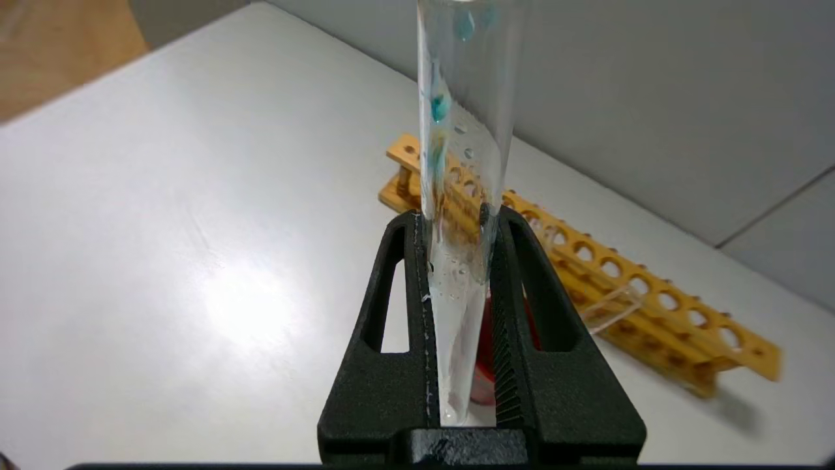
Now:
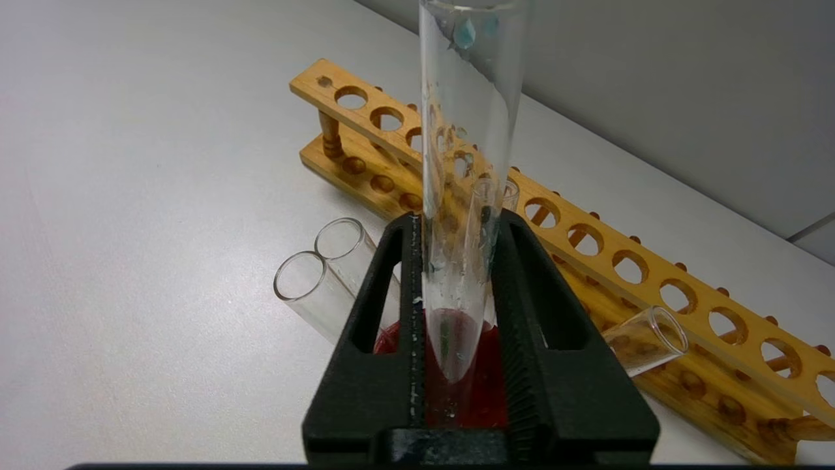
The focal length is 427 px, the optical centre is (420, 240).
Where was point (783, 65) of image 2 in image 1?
[702, 134]
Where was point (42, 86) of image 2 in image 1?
[184, 146]
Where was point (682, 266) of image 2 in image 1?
[642, 266]
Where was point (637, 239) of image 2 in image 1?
[613, 249]
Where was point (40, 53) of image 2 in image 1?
[176, 120]
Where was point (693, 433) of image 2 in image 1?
[654, 374]
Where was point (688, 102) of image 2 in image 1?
[645, 153]
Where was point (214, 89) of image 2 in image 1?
[305, 144]
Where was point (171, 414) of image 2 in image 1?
[324, 370]
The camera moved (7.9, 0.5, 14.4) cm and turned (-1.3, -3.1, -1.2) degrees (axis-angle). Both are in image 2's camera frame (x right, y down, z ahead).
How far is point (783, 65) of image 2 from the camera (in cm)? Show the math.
Same point in image 1: (702, 134)
Lens distortion: small
Without the rotation = (702, 134) rotated by (1.3, 3.1, 1.2) degrees = (741, 126)
Shift in y = 126 - 65 = 61 px
Pixels from centre = 126 - 240 = -114 px
Depth = (focal length * move down - pixels from centre * move ahead) / shift = (427 * 0.5 - (-114) * 14.4) / 61 = (213.5 - (-1641.6)) / 61 = 1855.1 / 61 = 30.4 cm
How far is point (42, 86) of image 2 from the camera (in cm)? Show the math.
Same point in image 1: (184, 146)
Lens distortion: small
Without the rotation = (184, 146) rotated by (1.3, 3.1, 1.2) degrees = (214, 134)
Shift in x = 214 - 42 = 172 px
Pixels from centre = 214 - 420 = -206 px
Depth = (focal length * move right - pixels from centre * move ahead) / shift = (427 * 7.9 - (-206) * 14.4) / 172 = (3373.3 - (-2966.4)) / 172 = 6339.7 / 172 = 36.9 cm
